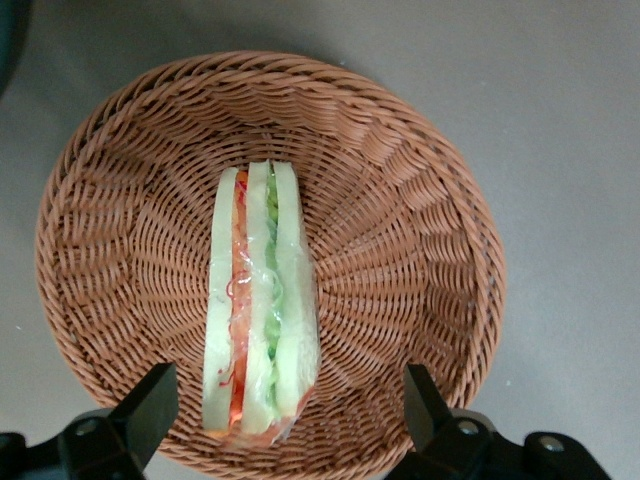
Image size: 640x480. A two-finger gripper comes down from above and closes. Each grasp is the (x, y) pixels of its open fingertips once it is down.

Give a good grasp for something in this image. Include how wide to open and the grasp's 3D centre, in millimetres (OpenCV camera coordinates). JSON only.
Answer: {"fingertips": [[183, 327], [339, 336]], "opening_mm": 85, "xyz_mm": [-34, 46, 206]}

